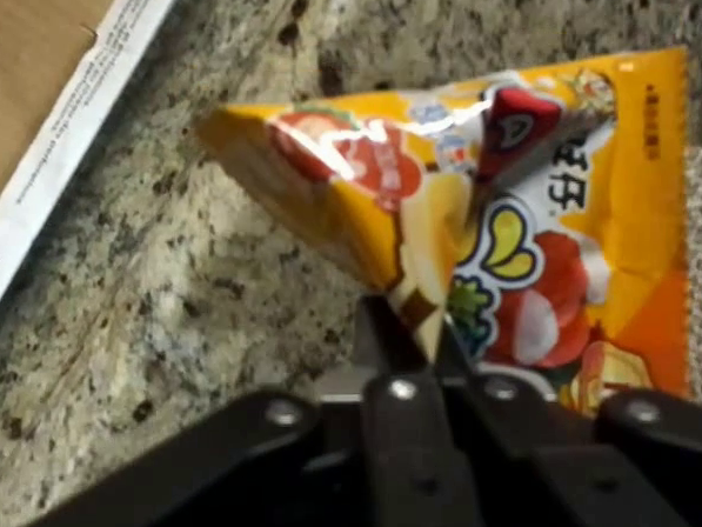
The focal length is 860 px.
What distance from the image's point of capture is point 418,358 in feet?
0.47

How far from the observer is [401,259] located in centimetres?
14.8

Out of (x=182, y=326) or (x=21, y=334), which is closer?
(x=182, y=326)

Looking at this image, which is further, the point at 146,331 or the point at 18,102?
the point at 18,102

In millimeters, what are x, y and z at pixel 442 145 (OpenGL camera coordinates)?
(16, 20, -153)

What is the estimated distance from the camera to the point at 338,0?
0.28 meters

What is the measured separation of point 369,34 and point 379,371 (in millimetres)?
168

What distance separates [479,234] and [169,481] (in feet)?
0.26

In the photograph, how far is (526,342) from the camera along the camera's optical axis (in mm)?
164

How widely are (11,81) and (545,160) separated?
0.762ft

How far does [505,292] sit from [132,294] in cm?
13.9

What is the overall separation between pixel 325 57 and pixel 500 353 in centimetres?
14.4

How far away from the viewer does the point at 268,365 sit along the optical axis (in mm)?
280

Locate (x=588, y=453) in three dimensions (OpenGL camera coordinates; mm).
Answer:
(28, -23, -108)

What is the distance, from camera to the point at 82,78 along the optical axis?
12.81 inches

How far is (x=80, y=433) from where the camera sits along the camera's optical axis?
25.0 cm

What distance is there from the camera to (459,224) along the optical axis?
0.15 meters

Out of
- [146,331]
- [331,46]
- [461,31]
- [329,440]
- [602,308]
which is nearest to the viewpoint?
[329,440]

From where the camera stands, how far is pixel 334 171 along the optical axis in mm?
145

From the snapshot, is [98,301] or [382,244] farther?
[98,301]

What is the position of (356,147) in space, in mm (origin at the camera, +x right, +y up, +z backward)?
(1, 20, -148)

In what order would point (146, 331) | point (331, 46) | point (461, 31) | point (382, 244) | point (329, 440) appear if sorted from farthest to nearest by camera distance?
point (461, 31), point (331, 46), point (146, 331), point (382, 244), point (329, 440)

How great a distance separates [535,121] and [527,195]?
1.3cm
